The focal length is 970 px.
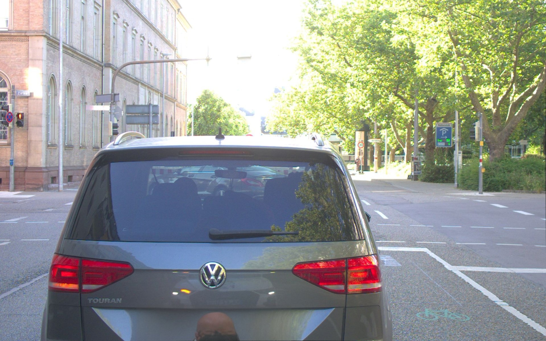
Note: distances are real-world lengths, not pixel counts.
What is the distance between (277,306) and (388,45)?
54.0 meters

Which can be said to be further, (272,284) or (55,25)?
(55,25)

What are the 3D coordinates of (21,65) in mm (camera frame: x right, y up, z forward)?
(-9468, 3837, 36991)

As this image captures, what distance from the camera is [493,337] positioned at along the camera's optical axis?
27.5 ft

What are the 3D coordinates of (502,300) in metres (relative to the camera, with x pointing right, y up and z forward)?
(2.52, -1.44, 10.60)

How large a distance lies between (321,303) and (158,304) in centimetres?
73

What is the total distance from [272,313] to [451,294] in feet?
23.2

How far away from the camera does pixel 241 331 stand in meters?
4.43

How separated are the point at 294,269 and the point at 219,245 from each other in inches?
14.1

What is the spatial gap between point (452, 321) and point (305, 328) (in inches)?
199

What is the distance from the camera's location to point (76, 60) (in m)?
41.3

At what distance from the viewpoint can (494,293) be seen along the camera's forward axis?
11.1 metres

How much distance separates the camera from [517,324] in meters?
9.10

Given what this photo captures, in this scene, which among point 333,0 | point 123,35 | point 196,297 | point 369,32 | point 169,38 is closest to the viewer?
point 196,297

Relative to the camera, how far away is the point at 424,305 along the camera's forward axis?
10069mm

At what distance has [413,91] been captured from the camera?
65.4 metres

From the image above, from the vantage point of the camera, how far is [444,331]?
856cm

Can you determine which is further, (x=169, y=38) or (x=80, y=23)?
(x=169, y=38)

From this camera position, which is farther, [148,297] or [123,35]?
[123,35]

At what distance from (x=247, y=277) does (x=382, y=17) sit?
55.4 metres

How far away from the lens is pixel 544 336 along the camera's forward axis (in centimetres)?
840

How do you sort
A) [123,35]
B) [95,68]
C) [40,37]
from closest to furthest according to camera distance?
[40,37]
[95,68]
[123,35]

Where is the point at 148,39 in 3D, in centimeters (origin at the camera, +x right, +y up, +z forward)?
(-752, 781, 6000)
